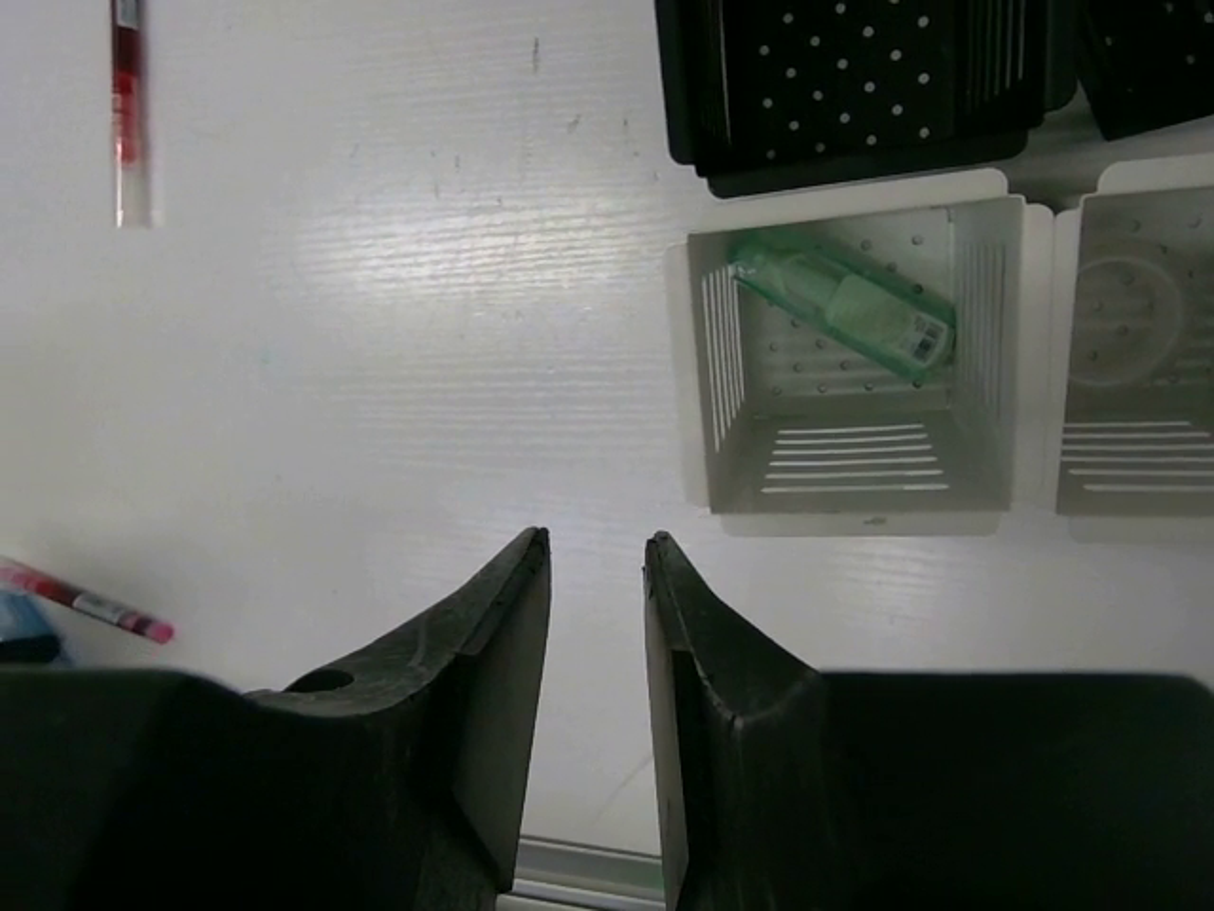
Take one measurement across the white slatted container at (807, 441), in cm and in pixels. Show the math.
Actual span ≈ 8.3 cm
Edge pixels: (860, 186), (860, 532)
Span in the image = 532 - 186 = 346 px
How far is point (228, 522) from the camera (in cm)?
38.0
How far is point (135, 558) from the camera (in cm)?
40.4
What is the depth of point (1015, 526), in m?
0.283
